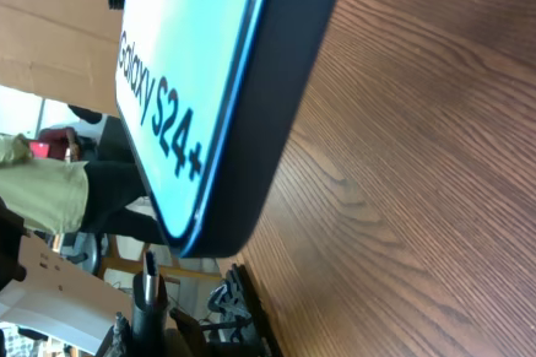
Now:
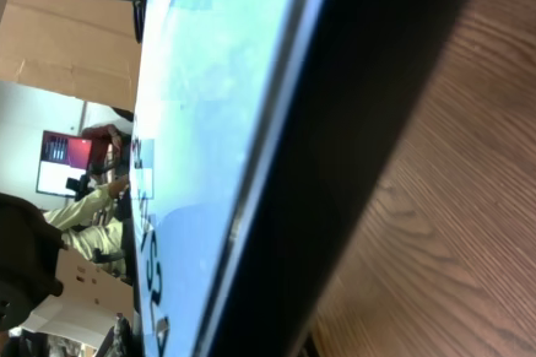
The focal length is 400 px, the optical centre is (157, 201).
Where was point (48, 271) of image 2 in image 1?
[10, 256]
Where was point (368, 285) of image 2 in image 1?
[324, 273]
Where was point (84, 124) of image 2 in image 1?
[40, 127]
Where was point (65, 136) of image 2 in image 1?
[22, 138]
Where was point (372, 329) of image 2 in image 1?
[327, 315]
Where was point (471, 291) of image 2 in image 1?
[416, 273]
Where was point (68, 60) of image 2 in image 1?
[27, 56]
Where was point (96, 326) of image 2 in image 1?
[62, 316]
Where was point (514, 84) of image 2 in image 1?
[450, 82]
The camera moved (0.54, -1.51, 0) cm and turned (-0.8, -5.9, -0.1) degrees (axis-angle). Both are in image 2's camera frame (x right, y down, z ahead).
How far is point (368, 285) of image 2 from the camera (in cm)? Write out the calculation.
Match in image 1: (324, 273)
Lens distortion: small
Corrected for the turn = (324, 273) rotated by (0.8, 5.9, 0.1) degrees = (374, 271)
Shift in y = 271 − 285 = -14 px
Pixels from centre = 271 − 201 = 70 px
Depth = (focal length × move down − pixels from centre × move ahead) / shift = (400 × (-1.51) − 70 × 0) / (-14) = (-604 − 0) / (-14) = -604 / (-14) = 43.1 cm
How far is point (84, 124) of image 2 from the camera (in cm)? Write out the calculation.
Match in image 1: (40, 127)
Lens distortion: small
Corrected for the turn = (40, 127) rotated by (0.8, 5.9, 0.1) degrees = (83, 123)
Shift in x = 83 − 84 = -1 px, too small to triangulate
Depth by eye ≈ 379.5 cm
